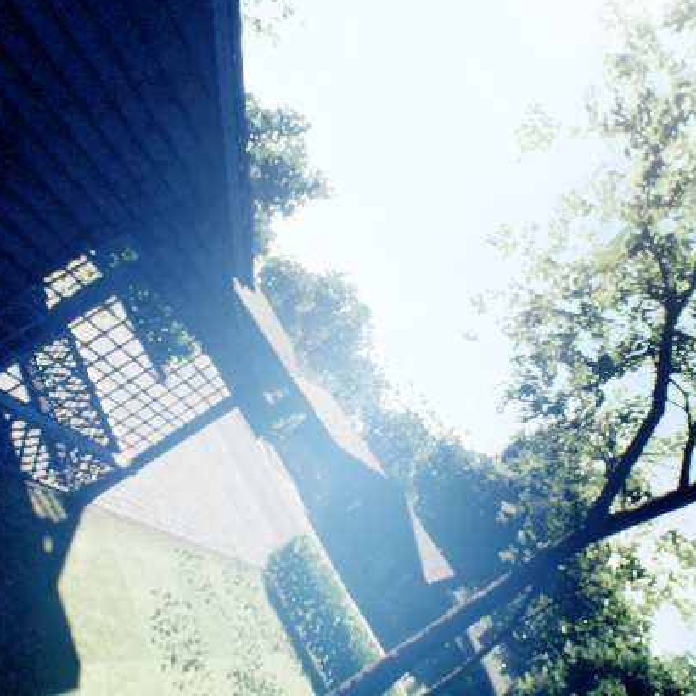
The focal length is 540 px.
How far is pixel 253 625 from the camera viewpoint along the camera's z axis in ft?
45.1

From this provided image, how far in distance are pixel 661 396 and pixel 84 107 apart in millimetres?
13466

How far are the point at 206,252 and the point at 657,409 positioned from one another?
13.0 metres

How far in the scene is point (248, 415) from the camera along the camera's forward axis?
10.4 meters

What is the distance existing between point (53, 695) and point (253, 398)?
15.5 ft

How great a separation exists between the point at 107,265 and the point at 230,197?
261 cm

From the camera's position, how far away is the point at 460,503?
5810 cm

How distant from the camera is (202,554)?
13.6m

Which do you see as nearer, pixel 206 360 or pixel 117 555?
pixel 117 555

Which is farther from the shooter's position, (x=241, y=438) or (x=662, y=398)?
(x=241, y=438)

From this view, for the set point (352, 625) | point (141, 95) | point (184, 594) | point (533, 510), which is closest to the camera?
point (141, 95)

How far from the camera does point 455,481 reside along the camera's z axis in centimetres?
6133

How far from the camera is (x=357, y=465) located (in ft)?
136

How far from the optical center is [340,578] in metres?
33.5

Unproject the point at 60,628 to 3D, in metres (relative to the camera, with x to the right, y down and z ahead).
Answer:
(-3.74, 3.67, 6.98)

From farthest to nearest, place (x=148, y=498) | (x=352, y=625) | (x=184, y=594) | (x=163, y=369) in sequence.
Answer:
(x=163, y=369) → (x=352, y=625) → (x=148, y=498) → (x=184, y=594)

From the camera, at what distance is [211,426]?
24.7 metres

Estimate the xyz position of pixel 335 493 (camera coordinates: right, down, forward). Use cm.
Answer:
(-108, 1248, 4585)

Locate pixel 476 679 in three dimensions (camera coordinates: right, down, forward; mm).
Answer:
(15408, 40027, 63363)

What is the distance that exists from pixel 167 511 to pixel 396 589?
3279 cm

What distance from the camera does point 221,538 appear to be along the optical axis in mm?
15790

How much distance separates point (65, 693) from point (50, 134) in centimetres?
621

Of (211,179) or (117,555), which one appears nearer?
(211,179)
